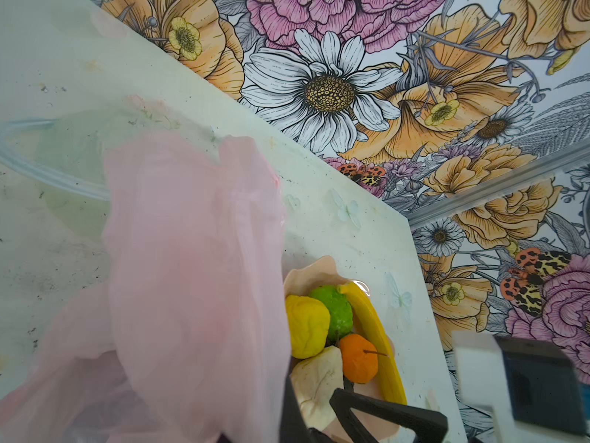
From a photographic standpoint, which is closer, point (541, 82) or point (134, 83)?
point (134, 83)

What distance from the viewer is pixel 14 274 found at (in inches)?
7.82

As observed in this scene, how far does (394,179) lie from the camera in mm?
763

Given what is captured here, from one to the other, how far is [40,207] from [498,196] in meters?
1.004

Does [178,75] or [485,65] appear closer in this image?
[178,75]

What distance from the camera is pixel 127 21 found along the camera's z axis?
0.379m

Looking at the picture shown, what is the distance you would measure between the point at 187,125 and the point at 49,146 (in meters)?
0.191

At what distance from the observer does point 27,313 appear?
197mm

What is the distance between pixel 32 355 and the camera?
19.2 centimetres

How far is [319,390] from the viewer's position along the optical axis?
29.8cm

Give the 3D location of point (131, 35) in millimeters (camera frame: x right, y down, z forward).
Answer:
(-278, -296, 382)

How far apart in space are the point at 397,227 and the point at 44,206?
2.685ft

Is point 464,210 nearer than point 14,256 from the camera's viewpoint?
No

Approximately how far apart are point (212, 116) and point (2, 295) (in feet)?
1.195

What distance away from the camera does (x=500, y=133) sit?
63.3cm

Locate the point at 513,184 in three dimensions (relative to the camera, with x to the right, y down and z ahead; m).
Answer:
(0.592, -0.096, 0.757)

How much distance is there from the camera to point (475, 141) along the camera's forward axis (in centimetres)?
65.0

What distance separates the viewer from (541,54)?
1.600ft

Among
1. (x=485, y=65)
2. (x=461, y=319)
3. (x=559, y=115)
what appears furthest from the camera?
(x=461, y=319)

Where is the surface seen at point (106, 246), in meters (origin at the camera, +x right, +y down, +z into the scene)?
(-0.213, 0.026, 0.258)

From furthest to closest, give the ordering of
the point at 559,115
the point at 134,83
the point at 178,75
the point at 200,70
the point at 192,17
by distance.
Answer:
1. the point at 559,115
2. the point at 200,70
3. the point at 178,75
4. the point at 192,17
5. the point at 134,83

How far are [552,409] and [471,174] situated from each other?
29.71 inches

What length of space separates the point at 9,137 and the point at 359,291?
1.604ft
